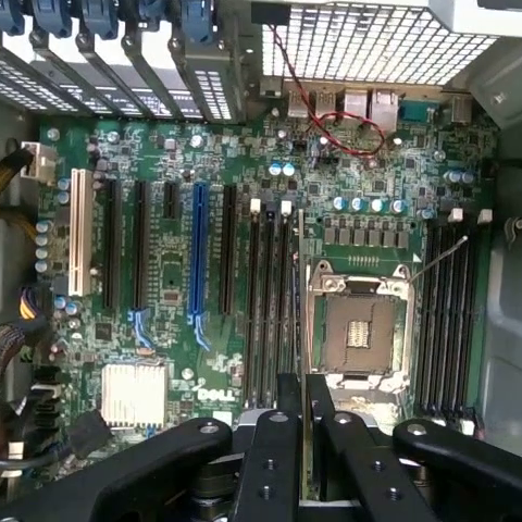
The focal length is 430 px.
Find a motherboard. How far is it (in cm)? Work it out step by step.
Location: (183, 231)
Edges: (49, 290), (486, 267)
Apparent span = √((486 − 49)² + (290 − 267)²) = 438 px
Real span ≈ 31.1 cm
Depth = focal length × real span / apparent span = 430 × 31.1 / 438 = 30.5 cm
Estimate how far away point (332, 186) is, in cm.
30.2
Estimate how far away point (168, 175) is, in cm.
30.1
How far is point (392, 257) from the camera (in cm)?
30.5
